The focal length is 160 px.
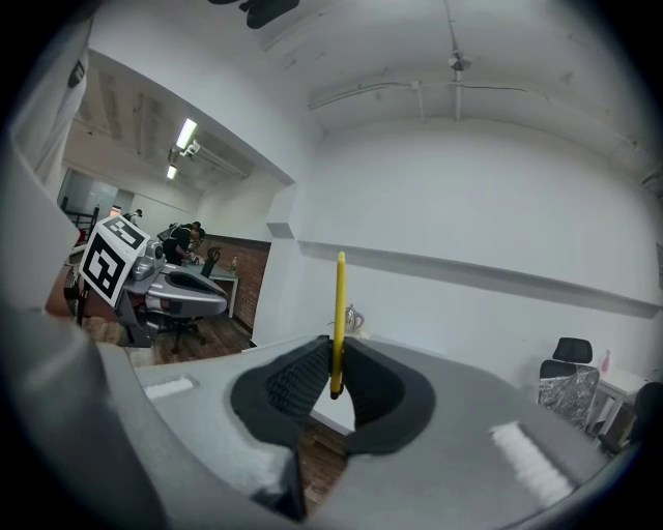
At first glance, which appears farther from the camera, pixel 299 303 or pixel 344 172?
pixel 299 303

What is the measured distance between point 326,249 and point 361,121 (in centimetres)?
148.3

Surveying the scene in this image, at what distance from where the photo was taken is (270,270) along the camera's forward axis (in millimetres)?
1624

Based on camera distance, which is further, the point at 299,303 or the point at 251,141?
the point at 299,303

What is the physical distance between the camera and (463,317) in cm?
87.9

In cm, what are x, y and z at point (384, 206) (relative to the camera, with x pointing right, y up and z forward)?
(37.8, 43.6, 115.8)

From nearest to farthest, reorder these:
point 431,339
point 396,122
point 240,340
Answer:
point 431,339 → point 396,122 → point 240,340

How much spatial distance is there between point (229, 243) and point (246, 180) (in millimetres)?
1229

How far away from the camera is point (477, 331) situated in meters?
0.812

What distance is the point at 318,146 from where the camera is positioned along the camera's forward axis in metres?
1.625

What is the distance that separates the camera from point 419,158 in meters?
1.071

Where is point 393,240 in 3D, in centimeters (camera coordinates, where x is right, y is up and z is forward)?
(40.8, 15.7, 108.8)

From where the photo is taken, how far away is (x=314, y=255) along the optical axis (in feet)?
5.158

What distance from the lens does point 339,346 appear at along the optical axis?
0.103 m

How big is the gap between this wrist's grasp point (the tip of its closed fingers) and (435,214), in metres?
1.175

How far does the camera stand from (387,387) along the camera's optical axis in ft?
0.217

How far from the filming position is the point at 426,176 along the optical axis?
1.029m

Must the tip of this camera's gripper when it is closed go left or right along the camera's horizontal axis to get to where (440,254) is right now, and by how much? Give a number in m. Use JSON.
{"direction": "right", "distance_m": 0.688}

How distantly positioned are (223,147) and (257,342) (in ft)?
11.574

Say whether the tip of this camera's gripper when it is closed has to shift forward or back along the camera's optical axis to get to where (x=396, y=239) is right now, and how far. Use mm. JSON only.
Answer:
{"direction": "forward", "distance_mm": 972}

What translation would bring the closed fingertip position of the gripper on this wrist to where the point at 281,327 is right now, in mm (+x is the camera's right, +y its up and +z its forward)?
(-555, -616, 1393)

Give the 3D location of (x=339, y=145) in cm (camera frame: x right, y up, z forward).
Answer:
(3.4, 128.9, 150.1)

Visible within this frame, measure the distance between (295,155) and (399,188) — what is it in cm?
108.2

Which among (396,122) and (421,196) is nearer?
(421,196)

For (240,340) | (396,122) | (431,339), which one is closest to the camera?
(431,339)

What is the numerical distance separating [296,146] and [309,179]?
374 mm

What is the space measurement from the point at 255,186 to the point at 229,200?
0.956m
